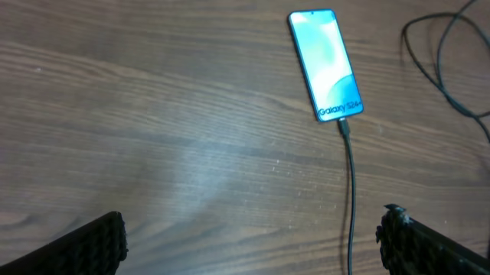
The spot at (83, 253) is 7.6 inches above the table.
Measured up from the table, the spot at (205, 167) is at 0.0 inches.
